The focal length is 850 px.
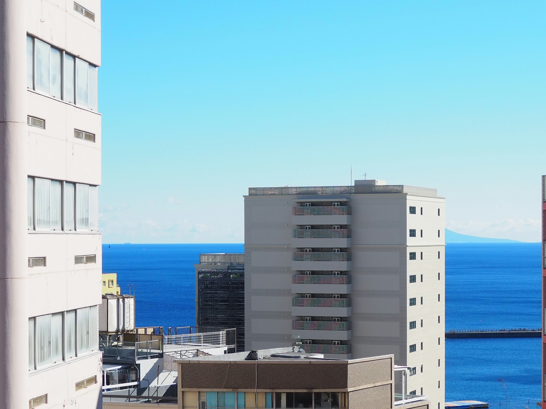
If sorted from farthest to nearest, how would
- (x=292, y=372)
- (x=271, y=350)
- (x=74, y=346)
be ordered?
(x=271, y=350) > (x=292, y=372) > (x=74, y=346)

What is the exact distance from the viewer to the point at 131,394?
43.4 meters

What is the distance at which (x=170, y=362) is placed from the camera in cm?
4895

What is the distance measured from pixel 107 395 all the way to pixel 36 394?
24.5 m

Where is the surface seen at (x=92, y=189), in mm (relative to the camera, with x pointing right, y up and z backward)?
(-4952, 418, -23151)

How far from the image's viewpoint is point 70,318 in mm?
21741

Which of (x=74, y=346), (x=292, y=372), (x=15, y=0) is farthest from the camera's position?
(x=292, y=372)

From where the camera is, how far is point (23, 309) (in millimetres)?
18527

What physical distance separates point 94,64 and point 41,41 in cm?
323

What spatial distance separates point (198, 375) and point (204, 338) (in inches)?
1480

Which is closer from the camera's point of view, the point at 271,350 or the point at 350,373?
the point at 350,373

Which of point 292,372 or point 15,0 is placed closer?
point 15,0

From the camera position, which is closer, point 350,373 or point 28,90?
point 28,90

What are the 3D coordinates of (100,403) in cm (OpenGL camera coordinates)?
(-488, -565, -2381)

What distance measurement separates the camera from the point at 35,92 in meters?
19.5

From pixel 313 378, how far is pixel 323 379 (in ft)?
1.56

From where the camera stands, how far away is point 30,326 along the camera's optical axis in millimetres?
19422

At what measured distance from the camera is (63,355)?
70.0 ft

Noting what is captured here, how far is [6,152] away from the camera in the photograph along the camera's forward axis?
59.5 ft

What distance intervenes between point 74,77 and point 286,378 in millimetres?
21561

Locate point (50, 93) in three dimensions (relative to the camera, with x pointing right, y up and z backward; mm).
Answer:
(-5380, 2686, -20495)

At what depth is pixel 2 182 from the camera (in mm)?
18087

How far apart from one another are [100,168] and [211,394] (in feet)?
61.2
